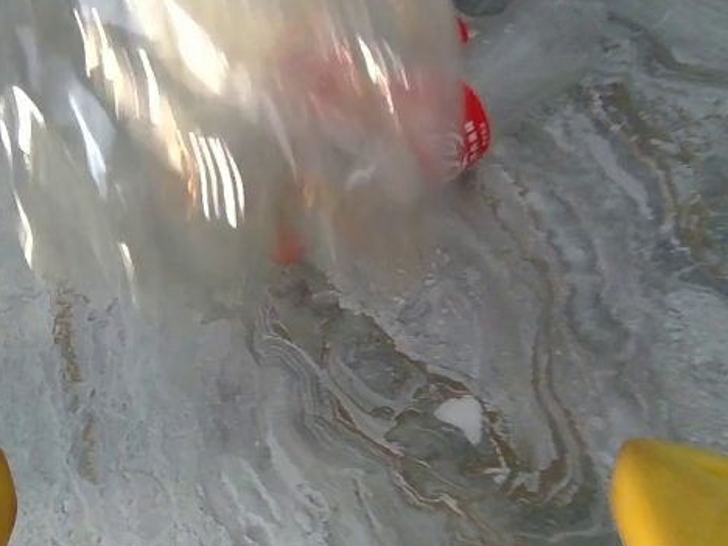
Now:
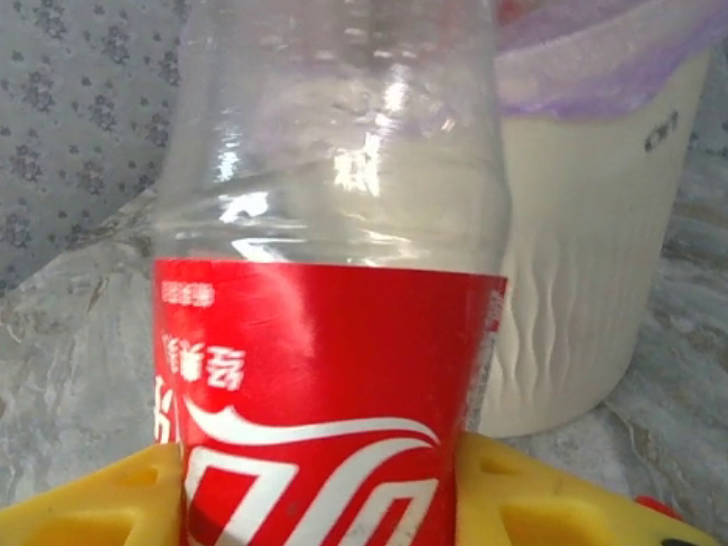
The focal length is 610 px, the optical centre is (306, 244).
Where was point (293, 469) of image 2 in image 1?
moved
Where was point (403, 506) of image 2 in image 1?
moved
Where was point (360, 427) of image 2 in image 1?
moved
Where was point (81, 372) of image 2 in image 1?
out of view
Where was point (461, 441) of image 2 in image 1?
on the gripper
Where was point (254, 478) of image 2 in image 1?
moved
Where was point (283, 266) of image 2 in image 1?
moved
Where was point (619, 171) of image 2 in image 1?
out of view
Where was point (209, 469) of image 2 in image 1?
moved
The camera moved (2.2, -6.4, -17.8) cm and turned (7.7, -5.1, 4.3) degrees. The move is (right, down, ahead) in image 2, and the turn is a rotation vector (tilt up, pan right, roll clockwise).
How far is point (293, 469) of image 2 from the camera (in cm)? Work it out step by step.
Match in image 1: it moved, so can't triangulate
Depth ≈ 6.7 cm
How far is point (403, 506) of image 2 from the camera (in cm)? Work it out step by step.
Match in image 1: it moved, so can't triangulate
Depth ≈ 6.9 cm
